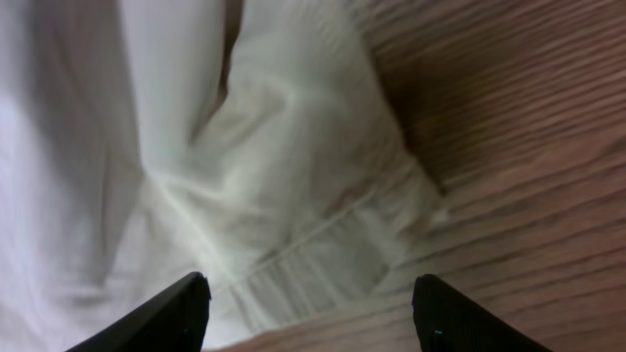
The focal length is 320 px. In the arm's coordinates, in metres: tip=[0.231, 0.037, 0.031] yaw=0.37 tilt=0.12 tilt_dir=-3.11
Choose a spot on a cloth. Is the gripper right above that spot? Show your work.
Cloth: at (250, 184)
Going straight down, the gripper lands at: (321, 220)
Error right in the image ≈ -0.029 m
Error up in the image ≈ 0.014 m
Image right, in the arm's axes = (cos(yaw), sin(yaw)) = (cos(0.37), sin(0.37)) = (0.932, 0.362)
Image up, in the arm's axes = (-sin(yaw), cos(yaw)) = (-0.362, 0.932)
Move = error right · image right + error up · image up = -0.029 · (0.932, 0.362) + 0.014 · (-0.362, 0.932) = (-0.032, 0.003) m
Target = tip + move = (0.231, 0.037) + (-0.032, 0.003) = (0.199, 0.040) m
Length of the move = √((-0.032)² + 0.003²) = 0.032 m
Lined up (within 0.02 m)? 0.032 ≥ 0.02, so no
